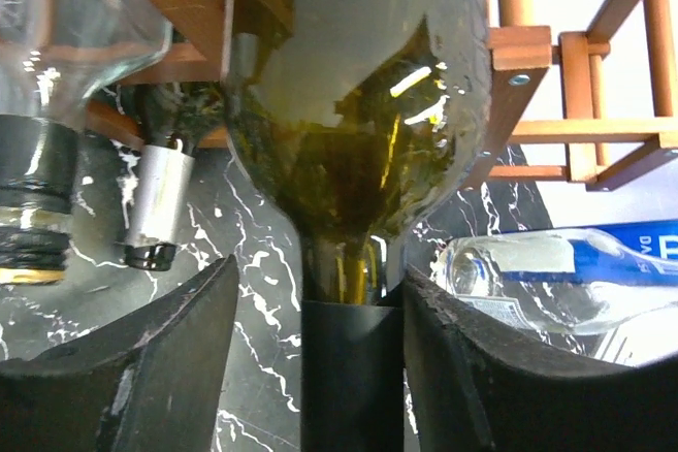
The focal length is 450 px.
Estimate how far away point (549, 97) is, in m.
0.572
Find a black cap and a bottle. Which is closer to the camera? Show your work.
Black cap: pixel (149, 258), depth ≈ 24.9 cm
Bottle: pixel (562, 281), depth ≈ 43.7 cm
Depths: 24.9 < 43.7
Closer: black cap
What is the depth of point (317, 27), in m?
0.101
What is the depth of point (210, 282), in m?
0.113
